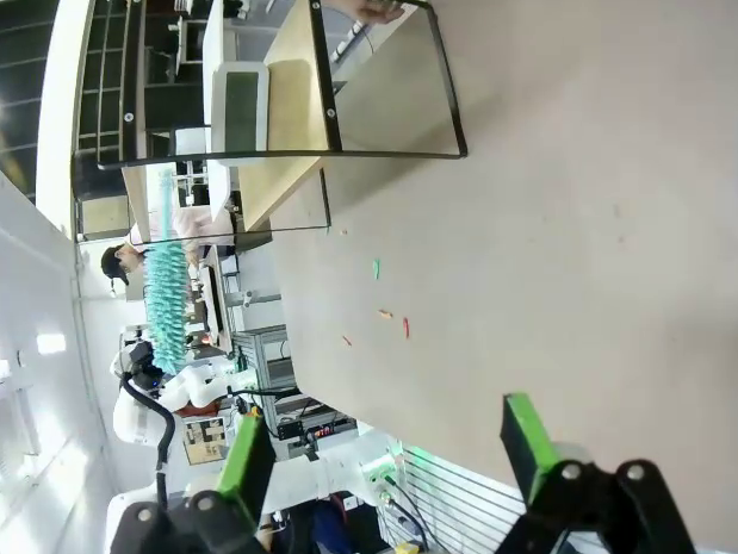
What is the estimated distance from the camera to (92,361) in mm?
5008

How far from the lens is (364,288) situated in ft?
2.323

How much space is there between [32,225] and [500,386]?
474.1cm

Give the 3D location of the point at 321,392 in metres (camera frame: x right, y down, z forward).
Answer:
(-0.113, 0.272, 0.984)

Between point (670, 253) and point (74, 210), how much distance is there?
650.6cm

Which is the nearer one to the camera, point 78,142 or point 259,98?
point 259,98

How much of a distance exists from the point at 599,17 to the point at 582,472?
1.149 feet

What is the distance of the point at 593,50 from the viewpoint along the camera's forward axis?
0.287 meters

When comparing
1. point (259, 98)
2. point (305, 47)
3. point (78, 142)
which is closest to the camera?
point (305, 47)

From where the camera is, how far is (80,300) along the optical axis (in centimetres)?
499.0

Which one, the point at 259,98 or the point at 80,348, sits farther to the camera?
the point at 80,348

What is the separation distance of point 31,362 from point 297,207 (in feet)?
11.935

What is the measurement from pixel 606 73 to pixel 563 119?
2.37 inches

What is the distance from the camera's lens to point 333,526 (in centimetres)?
219.2

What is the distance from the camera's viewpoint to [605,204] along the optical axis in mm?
311

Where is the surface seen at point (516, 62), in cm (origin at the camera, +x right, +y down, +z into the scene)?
(14.2, -20.7, 36.2)

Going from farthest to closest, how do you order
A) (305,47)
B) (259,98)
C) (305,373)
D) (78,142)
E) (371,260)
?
(78,142), (305,373), (371,260), (259,98), (305,47)

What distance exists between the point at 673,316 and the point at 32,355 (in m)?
4.371

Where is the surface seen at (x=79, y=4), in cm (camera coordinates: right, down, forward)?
(-434.9, -410.3, 442.8)

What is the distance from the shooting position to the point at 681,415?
0.855 feet

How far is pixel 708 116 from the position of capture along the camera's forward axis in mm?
215

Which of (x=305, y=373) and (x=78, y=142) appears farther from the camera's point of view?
(x=78, y=142)

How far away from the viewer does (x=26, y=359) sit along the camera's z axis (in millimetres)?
2883
